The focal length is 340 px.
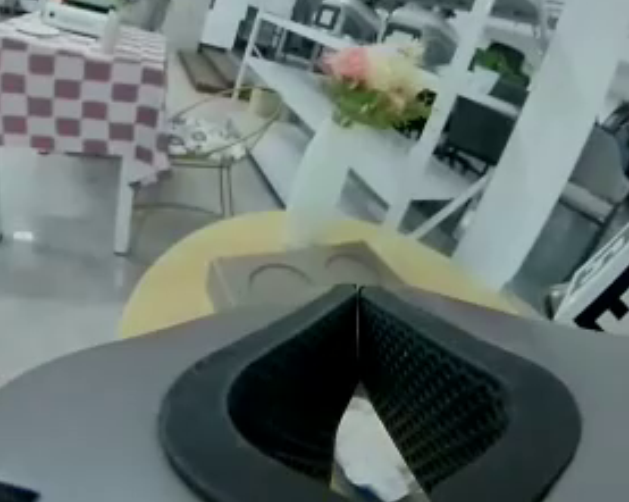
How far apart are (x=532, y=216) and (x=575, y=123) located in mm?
414

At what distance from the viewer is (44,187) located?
1411 mm

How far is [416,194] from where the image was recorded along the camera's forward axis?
4.100 feet

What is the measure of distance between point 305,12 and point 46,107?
5346 millimetres

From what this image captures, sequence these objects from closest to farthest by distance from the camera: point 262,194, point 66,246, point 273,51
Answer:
point 66,246, point 262,194, point 273,51

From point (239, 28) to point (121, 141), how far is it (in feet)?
14.857

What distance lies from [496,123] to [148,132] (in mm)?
1511

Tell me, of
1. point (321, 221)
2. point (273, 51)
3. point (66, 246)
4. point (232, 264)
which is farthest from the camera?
point (273, 51)

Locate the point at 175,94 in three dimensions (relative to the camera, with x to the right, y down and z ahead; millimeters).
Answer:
(-1393, -1429, 2993)

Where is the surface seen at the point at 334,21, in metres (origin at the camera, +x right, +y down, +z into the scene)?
(0.091, -1.194, 1.524)

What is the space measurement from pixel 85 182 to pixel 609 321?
1.920m

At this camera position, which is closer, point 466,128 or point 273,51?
point 466,128

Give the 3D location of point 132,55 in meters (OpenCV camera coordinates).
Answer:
(-0.620, -0.588, 0.935)

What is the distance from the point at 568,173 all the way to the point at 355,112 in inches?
49.50

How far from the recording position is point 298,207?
506 millimetres

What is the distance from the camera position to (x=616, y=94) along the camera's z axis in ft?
14.297

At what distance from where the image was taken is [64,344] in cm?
98.6

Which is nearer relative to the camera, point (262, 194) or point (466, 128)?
point (466, 128)

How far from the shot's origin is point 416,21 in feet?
3.800

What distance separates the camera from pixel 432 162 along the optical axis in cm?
158.8

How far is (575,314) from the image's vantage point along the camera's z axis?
0.165m

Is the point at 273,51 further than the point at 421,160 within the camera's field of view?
Yes

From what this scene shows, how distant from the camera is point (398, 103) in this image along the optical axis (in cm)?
41.2
